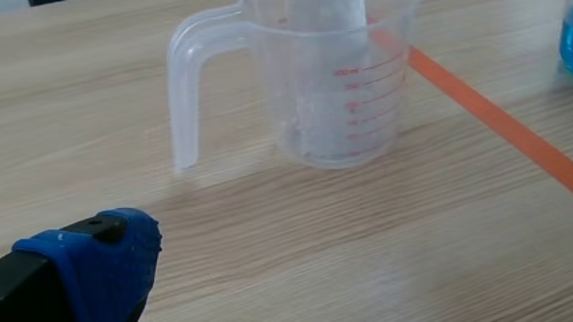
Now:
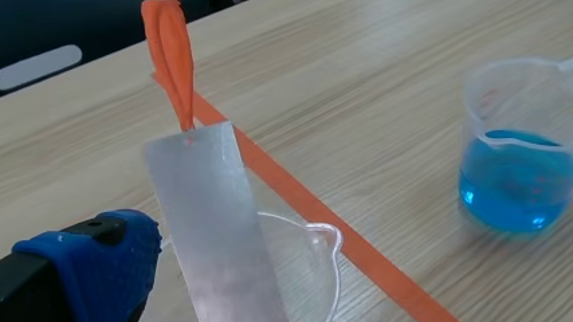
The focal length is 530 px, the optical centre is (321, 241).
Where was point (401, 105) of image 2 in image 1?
[519, 3]
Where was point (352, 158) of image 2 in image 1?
[460, 30]
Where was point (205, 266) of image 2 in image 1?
[305, 7]
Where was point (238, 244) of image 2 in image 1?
out of view
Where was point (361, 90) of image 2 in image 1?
out of view
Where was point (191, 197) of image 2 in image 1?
out of view
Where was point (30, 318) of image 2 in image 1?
on the gripper
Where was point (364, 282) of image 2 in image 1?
[448, 102]
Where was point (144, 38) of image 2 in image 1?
out of view
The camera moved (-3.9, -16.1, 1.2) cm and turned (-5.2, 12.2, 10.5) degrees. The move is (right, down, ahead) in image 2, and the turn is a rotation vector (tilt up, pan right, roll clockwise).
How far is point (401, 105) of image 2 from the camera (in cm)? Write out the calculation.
Match in image 1: (519, 3)
Lens distortion: small
With the camera's turn undone = (519, 3) rotated by (5.2, -12.2, -10.5) degrees = (355, -67)
Parallax in y = -67 − 105 = -172 px
Pixels from centre = -67 − 241 = -308 px
Depth = (focal length × move down − pixels from centre × move ahead) ÷ parallax = (530 × (-16.1) − (-308) × 1.2) ÷ (-172) = (-8533 − (-369.6)) ÷ (-172) = -8163.4 ÷ (-172) = 47.5 cm
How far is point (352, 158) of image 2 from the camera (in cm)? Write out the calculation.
Match in image 1: (460, 30)
Lens distortion: small
With the camera's turn undone = (460, 30) rotated by (5.2, -12.2, -10.5) degrees = (303, -34)
Parallax in y = -34 − 158 = -192 px
Pixels from centre = -34 − 241 = -275 px
Depth = (focal length × move down − pixels from centre × move ahead) ÷ parallax = (530 × (-16.1) − (-275) × 1.2) ÷ (-192) = (-8533 − (-330)) ÷ (-192) = -8203 ÷ (-192) = 42.7 cm
